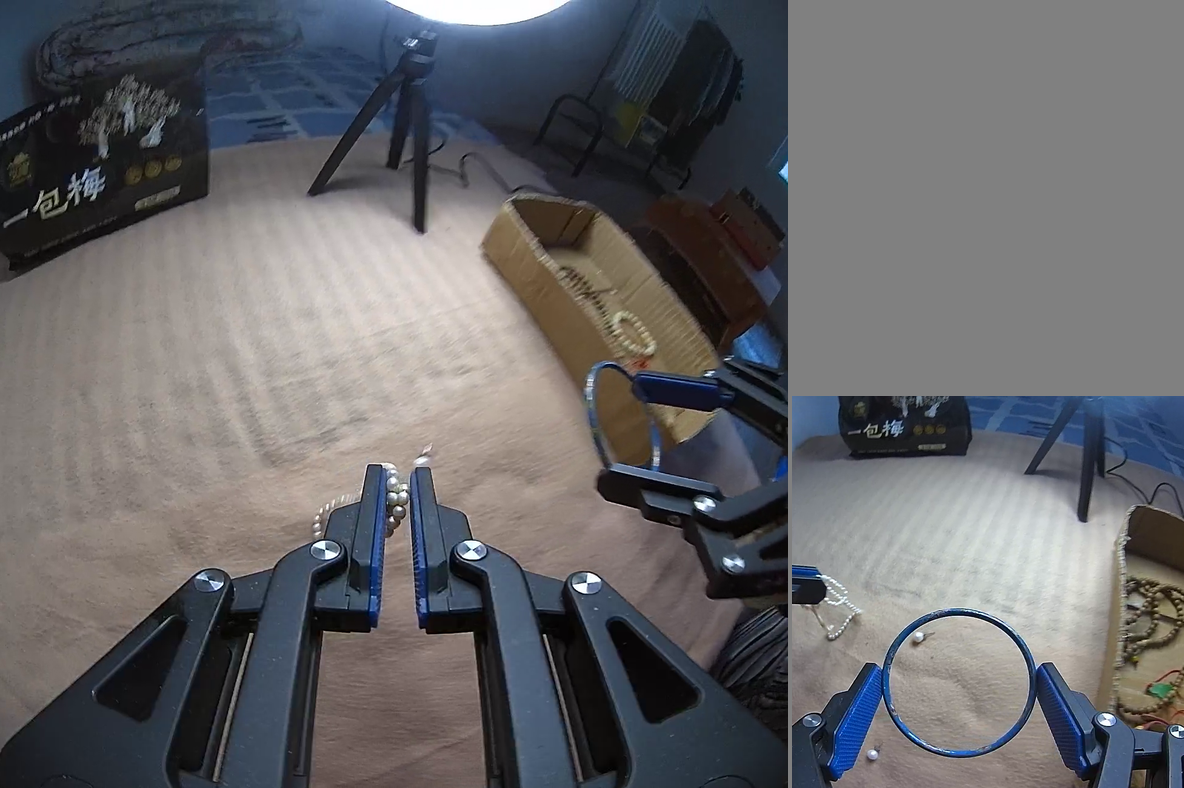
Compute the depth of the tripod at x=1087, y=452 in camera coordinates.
27.8cm

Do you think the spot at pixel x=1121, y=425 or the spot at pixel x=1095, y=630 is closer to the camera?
the spot at pixel x=1095, y=630

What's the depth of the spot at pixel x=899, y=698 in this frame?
19.4cm

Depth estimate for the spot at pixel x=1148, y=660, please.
20.5cm

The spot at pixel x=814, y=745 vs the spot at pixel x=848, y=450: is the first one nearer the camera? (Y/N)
Y

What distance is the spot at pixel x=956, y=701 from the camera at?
19.5cm

